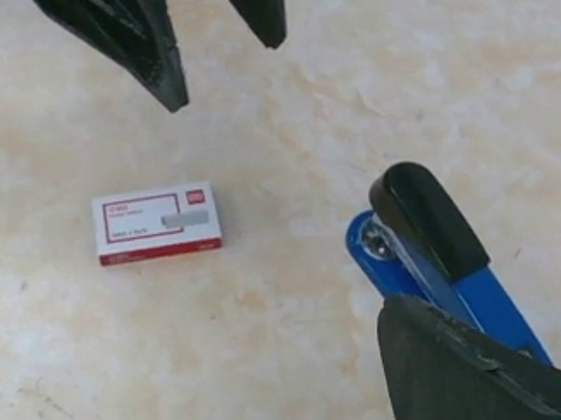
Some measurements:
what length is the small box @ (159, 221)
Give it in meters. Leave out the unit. 0.068
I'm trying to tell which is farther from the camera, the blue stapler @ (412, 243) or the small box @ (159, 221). small box
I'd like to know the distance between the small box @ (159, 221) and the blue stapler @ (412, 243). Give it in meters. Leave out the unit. 0.137
